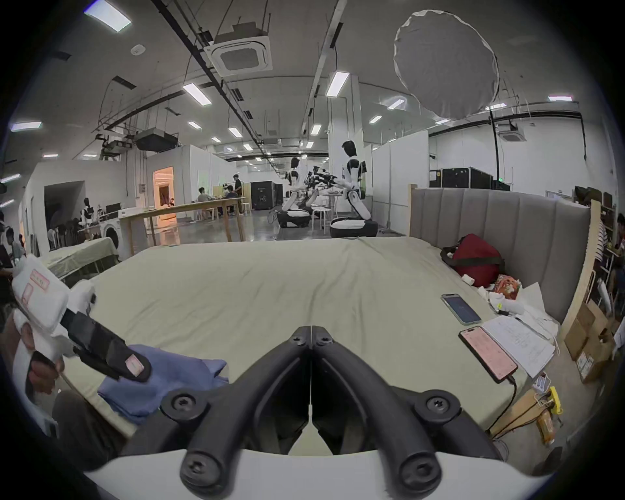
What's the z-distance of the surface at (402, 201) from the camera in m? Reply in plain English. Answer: Along the camera's viewing axis, the surface at (402, 201) is 2.89 m out.
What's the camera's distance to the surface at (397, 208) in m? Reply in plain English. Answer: Measured from the camera, the surface at (397, 208) is 3.04 m away.
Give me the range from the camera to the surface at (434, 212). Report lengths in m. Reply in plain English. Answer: The camera is separated from the surface at (434, 212) by 0.90 m.
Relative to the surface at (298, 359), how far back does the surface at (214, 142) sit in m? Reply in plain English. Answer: The depth gap between the surface at (298, 359) and the farther surface at (214, 142) is 6.38 m.
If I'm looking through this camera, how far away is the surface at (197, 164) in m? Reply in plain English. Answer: From the viewpoint of this photo, the surface at (197, 164) is 5.73 m away.
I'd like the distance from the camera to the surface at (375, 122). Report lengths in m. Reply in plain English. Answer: The z-distance from the camera to the surface at (375, 122) is 6.29 m.
